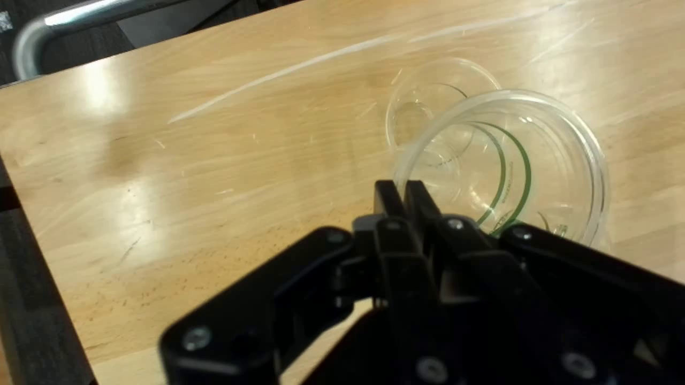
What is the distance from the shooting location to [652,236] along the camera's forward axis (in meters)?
0.431

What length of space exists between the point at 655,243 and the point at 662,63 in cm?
19.3

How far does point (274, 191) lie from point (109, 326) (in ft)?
0.732

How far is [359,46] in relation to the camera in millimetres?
383

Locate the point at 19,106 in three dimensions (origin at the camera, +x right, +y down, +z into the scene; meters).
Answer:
(-0.310, -0.078, 0.372)

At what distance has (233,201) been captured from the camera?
0.397 meters

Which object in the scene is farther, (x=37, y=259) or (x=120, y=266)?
(x=37, y=259)

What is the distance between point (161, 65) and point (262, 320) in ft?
1.177

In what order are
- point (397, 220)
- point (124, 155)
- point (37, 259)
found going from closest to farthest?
point (397, 220) < point (124, 155) < point (37, 259)

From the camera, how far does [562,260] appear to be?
11.4 cm

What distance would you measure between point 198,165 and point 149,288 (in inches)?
5.48

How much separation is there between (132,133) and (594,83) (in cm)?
46.9

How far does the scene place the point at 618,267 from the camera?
0.360ft

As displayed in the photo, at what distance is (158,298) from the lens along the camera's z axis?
406 mm

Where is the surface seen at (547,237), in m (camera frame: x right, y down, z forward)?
(0.064, 0.016, 0.124)

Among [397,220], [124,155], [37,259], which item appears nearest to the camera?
[397,220]

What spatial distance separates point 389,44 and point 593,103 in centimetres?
22.2

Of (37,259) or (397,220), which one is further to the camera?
(37,259)

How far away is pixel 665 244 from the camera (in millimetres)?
433

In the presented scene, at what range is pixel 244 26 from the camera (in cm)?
37.4

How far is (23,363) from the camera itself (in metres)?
1.315

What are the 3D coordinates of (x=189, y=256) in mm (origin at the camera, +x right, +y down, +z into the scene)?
(-161, 70, 402)

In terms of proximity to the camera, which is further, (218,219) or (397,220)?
(218,219)
